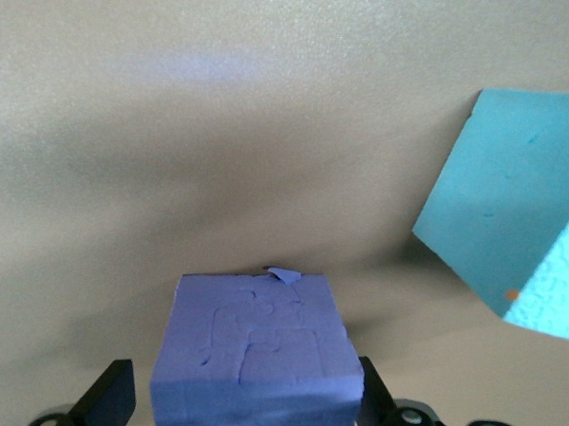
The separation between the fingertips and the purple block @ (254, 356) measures 2.3 inches.
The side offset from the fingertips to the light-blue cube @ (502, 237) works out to 2.9 inches right.
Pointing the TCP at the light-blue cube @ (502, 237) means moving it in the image up.
